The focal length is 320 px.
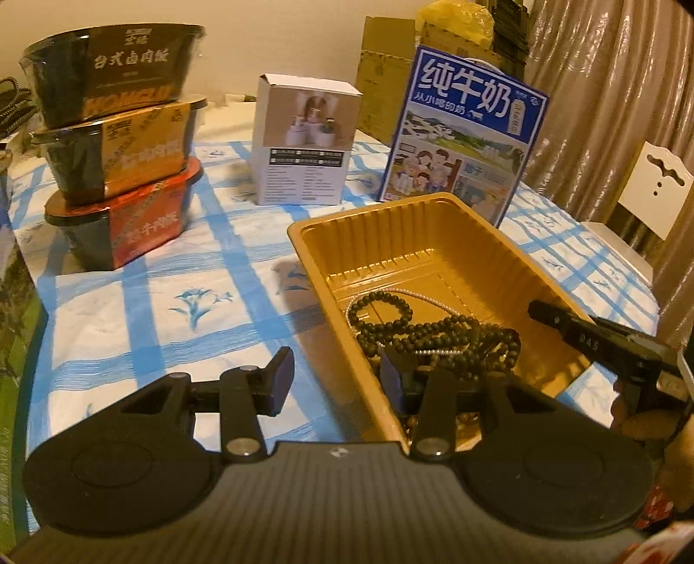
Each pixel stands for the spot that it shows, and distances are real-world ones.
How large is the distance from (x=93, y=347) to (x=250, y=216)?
10.95 inches

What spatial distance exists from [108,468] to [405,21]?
1017mm

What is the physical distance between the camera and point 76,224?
24.1 cm

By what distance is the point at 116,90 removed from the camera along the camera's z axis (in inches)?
8.10

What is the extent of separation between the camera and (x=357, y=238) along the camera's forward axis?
0.353 metres

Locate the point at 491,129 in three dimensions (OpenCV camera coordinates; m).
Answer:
(0.243, -0.233, 0.435)

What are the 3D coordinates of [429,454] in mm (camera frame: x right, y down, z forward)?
(19, 36, 57)

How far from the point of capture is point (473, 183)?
0.494 meters

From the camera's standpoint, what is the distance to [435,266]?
389 millimetres

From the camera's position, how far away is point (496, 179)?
0.480 metres

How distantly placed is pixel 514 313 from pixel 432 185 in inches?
11.26

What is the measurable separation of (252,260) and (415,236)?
199 millimetres

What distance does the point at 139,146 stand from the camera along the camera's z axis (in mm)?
258

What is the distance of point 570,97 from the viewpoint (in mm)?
1240

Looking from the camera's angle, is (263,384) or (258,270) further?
(258,270)

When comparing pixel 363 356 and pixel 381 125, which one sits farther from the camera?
pixel 381 125

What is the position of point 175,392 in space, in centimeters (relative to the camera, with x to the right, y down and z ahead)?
(-4.6, 3.3, 7.9)

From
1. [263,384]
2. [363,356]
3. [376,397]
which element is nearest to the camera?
[263,384]

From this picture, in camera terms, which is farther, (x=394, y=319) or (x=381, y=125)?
(x=381, y=125)

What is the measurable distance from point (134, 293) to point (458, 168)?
1.622ft

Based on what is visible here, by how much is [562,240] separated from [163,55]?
0.832 metres

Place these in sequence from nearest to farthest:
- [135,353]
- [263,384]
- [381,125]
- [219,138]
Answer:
[263,384], [135,353], [219,138], [381,125]

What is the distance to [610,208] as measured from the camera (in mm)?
1186
